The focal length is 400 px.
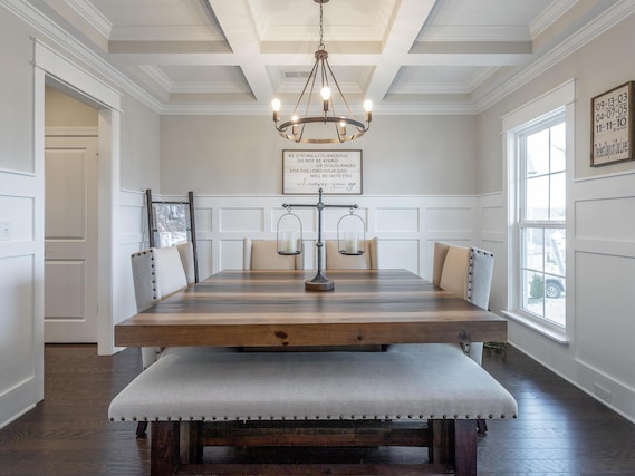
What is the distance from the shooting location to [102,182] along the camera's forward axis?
333 cm

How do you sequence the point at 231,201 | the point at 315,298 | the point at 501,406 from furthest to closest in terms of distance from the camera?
the point at 231,201, the point at 315,298, the point at 501,406

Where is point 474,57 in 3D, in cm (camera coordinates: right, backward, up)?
(121, -306, 139)

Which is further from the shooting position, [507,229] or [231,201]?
[231,201]

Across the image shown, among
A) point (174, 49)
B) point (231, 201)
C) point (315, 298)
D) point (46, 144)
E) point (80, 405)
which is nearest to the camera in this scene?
point (315, 298)

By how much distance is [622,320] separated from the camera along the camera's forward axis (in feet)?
7.54

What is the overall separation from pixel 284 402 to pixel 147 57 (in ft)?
9.37

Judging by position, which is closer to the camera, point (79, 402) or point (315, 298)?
point (315, 298)

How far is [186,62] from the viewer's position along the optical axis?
3195 millimetres

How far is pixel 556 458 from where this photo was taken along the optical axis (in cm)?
184

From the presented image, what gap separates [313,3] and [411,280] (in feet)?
6.28

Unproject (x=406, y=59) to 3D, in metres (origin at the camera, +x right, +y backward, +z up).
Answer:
(0.70, -3.11, 1.40)

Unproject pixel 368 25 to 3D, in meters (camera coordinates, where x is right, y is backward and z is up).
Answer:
(0.37, -2.88, 1.55)

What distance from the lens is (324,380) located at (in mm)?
1482

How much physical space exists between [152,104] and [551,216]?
12.8ft

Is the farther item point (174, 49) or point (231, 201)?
point (231, 201)

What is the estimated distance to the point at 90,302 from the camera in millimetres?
3648

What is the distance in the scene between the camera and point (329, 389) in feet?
4.67

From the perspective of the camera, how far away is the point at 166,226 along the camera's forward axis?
404 cm

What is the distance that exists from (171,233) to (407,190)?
2.58m

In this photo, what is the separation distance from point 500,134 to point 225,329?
3.48 metres

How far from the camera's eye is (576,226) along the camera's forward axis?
8.85 feet

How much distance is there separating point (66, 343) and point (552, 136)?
454cm
